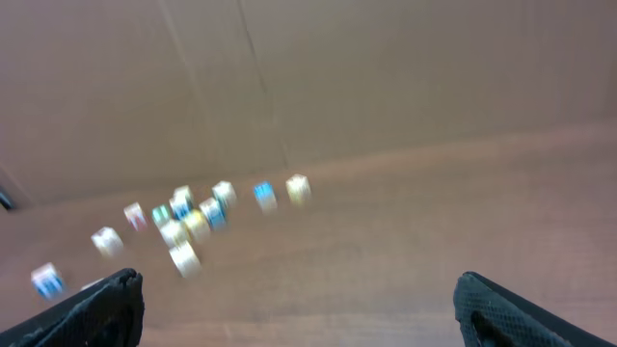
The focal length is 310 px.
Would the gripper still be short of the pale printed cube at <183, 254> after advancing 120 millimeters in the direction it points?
yes
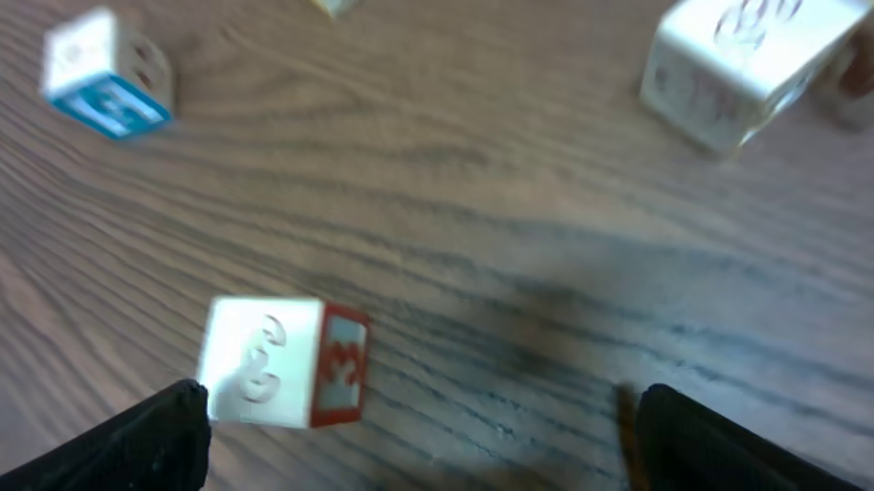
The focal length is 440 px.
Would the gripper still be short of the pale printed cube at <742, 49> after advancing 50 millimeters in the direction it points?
no
